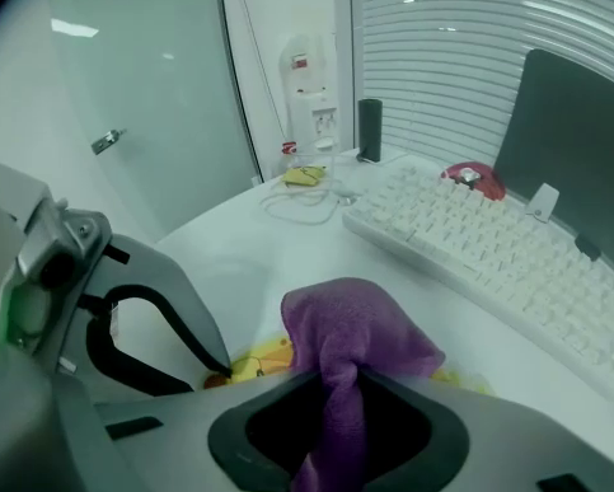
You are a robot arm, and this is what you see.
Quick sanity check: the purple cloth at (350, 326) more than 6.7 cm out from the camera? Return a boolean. True
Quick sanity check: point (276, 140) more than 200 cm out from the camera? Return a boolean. False
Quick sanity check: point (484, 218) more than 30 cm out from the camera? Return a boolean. False
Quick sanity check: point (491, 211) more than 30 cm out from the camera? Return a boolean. False
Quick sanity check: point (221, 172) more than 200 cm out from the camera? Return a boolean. False
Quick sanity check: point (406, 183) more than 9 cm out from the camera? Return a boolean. True
